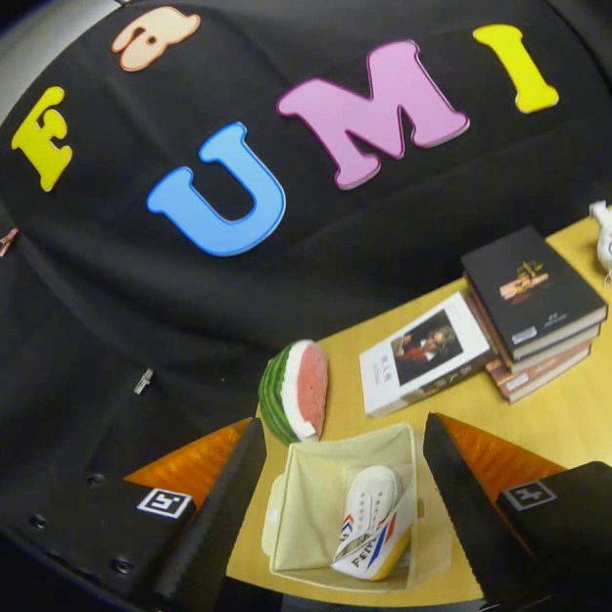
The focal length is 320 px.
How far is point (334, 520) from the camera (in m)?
0.381
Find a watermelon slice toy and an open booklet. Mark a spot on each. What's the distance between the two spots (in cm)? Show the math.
Watermelon slice toy: pixel (295, 392), depth ~ 61.8 cm
Open booklet: pixel (422, 353), depth ~ 58.6 cm
Gap in the image plane ~ 26.6 cm
Depth gap = 61.8 - 58.6 = 3.2 cm
Distance = sqrt(gap in the image plane**2 + depth gap**2) = sqrt(26.6**2 + 3.2**2) = 26.8 cm
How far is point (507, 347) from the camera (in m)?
0.416
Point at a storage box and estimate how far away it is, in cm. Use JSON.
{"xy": [306, 504], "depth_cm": 38.3}
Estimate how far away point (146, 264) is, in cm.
82.8
